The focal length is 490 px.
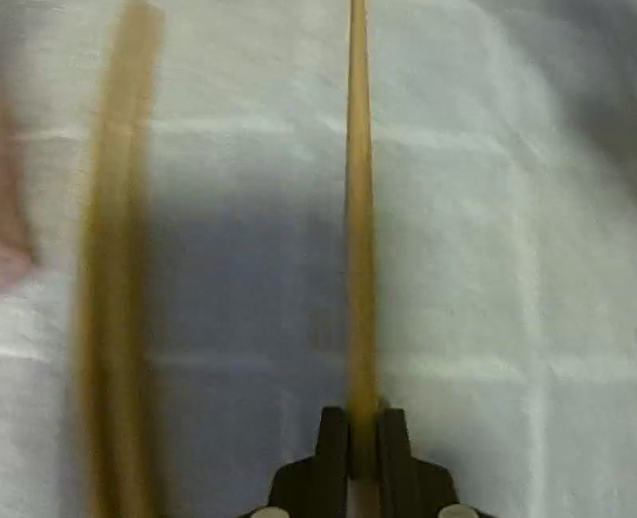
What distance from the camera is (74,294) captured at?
0.447ft

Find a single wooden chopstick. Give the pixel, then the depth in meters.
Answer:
(358,180), 0.145 meters

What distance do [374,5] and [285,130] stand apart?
0.069m

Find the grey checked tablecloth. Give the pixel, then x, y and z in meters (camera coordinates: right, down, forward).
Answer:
[544, 196], at (0.075, -0.022, 0.153)

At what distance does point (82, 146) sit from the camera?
15.1cm

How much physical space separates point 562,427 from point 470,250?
0.205ft

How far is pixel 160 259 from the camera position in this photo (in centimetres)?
14.1

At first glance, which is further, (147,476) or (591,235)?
(591,235)

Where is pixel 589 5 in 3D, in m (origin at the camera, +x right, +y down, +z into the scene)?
(0.124, -0.125, 0.186)

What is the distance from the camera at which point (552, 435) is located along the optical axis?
0.130 metres

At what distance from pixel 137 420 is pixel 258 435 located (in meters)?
0.035

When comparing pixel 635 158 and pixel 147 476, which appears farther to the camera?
pixel 635 158

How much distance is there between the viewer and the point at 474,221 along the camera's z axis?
0.149m

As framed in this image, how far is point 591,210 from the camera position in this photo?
15.3cm

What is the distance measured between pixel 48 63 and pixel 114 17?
0.031 meters

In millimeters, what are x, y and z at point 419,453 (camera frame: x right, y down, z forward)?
(28, 54, 128)

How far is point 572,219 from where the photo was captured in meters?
0.151

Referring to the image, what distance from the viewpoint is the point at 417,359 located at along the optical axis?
0.136m
